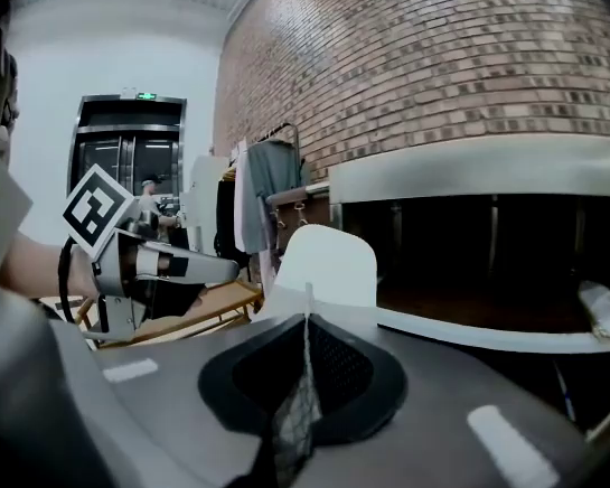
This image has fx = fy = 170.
Between the point at (428, 104) and the point at (453, 310), the greater distance from the camera belongs to the point at (428, 104).
The actual distance between the point at (279, 92) and the point at (428, 104) is close to 1.176 m.
The distance between the lens and the point at (223, 112) is 1.991 m.
The point at (199, 158) lies at a distance from the point at (254, 259) of about 1.393 m.
The camera sees the point at (303, 203) at a depth of 0.411 m.
In camera coordinates, the point at (199, 158) has a depth of 1.722 m.
Of the point at (279, 92) and the point at (254, 259), the one sitting further away is the point at (254, 259).
